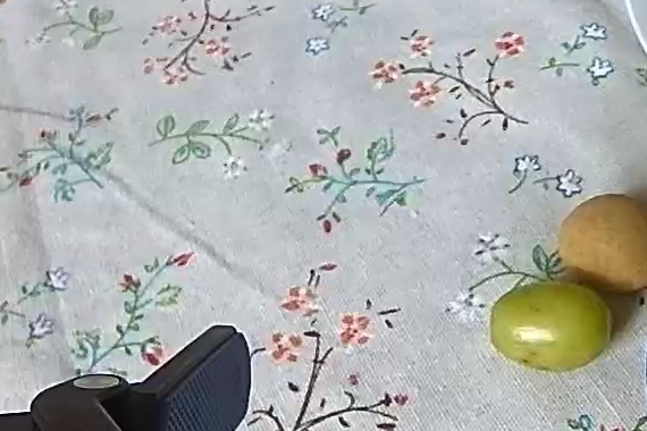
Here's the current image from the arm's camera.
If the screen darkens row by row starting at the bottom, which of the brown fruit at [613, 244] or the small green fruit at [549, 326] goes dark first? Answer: the small green fruit
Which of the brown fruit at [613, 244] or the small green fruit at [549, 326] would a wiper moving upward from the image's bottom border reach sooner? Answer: the small green fruit
